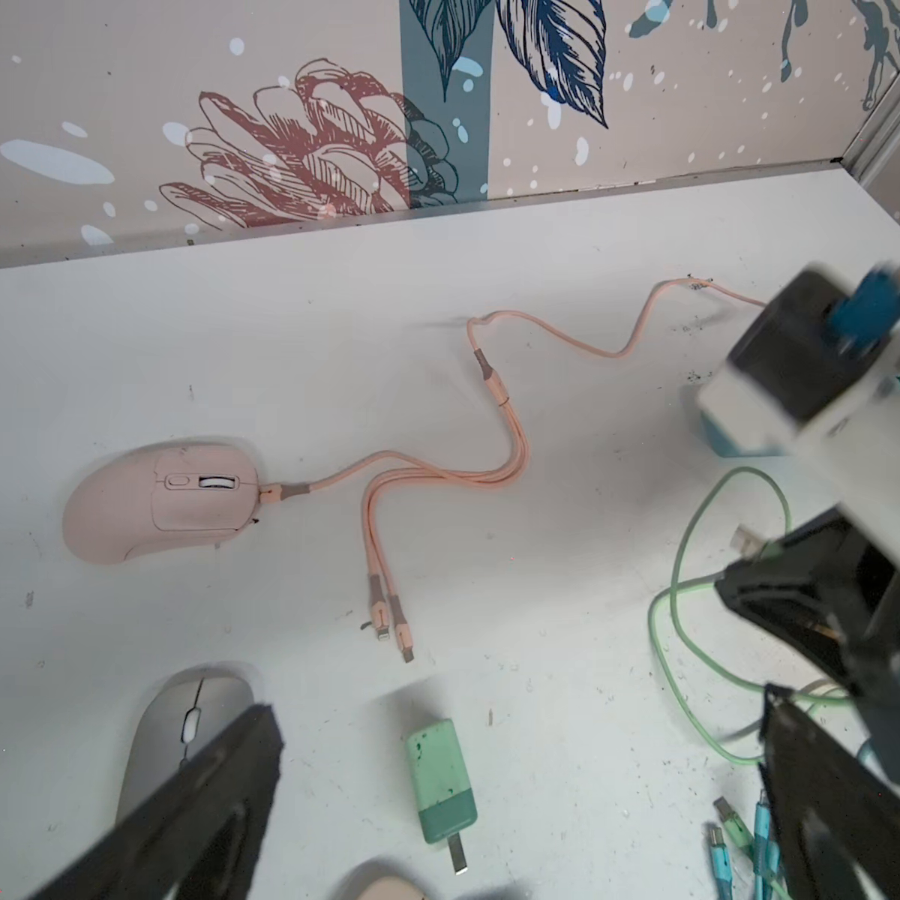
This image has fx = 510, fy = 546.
Is the plugged-in pink mouse at column 157, row 502 sitting left or right of the fingertips? My answer: left.
Would the hand remain short of the plugged-in pink mouse at column 157, row 502 following a 40 cm forward move along its axis? Reply YES or NO. NO.
